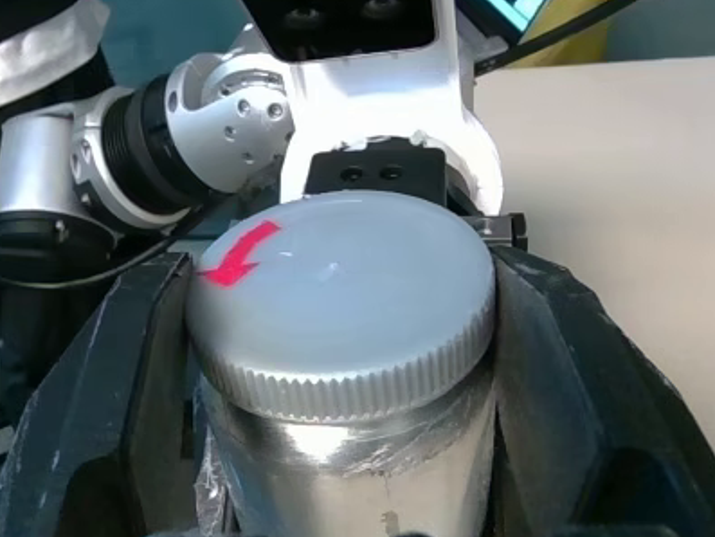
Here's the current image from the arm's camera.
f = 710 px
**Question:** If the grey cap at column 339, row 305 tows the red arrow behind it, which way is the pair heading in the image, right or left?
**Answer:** right

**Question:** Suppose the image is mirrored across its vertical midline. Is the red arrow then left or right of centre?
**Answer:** right

